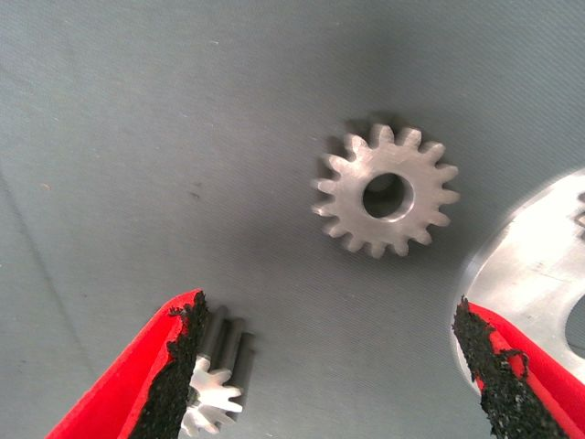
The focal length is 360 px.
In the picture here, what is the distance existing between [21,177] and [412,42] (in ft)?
0.489

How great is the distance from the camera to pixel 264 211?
0.453 ft

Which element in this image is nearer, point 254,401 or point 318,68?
point 318,68

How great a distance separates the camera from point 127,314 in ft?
0.529

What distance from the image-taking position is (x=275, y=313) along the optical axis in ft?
0.522

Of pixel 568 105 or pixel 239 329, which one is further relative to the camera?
pixel 239 329

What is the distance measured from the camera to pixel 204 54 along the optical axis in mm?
115

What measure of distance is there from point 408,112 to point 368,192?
0.098 feet

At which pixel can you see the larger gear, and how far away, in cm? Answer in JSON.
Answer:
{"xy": [211, 394], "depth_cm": 14.2}

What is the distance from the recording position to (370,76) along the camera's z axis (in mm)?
117

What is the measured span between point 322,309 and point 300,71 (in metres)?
0.097

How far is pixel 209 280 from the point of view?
153 millimetres

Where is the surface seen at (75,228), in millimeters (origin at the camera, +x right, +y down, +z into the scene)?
(-90, 2, 143)

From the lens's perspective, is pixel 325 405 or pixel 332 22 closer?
pixel 332 22

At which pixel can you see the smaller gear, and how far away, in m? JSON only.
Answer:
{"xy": [386, 192], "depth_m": 0.123}

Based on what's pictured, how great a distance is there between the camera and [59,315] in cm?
16.3

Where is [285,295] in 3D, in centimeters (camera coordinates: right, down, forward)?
(-0.6, 3.1, 15.5)

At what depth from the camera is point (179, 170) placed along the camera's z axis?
13.2 cm

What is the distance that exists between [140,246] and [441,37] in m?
0.134
